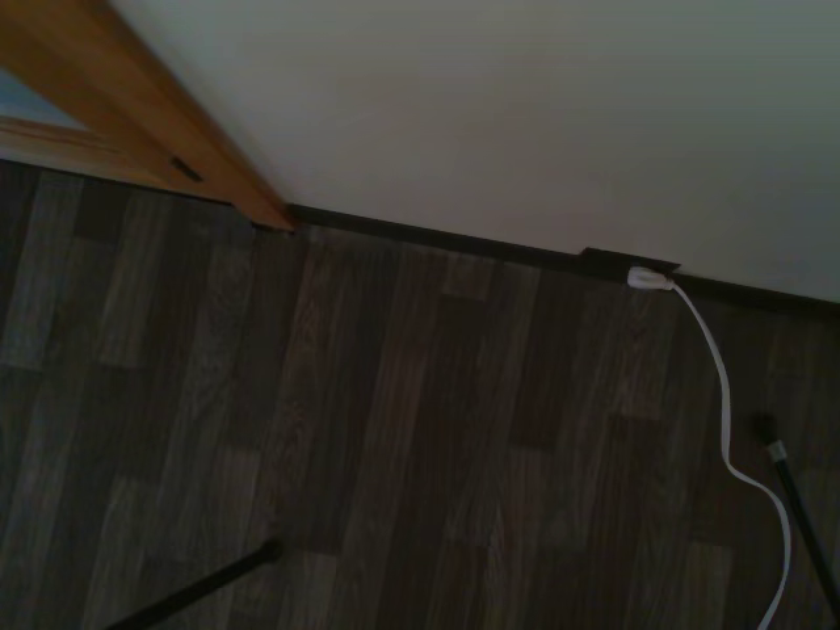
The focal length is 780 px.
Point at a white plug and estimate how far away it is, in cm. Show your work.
Location: (650, 277)
Opposite edges: (627, 275), (674, 283)
Span in pixels = √((674 - 627)² + (283 - 275)²) = 48 px
Physical span ≈ 6.7 cm
Distance from the camera = focal length × physical span / span in pixels = 780 × 6.7 / 48 = 108.9 cm
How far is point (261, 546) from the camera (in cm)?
114.9
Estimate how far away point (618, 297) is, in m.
1.165
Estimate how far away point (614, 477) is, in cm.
115.2
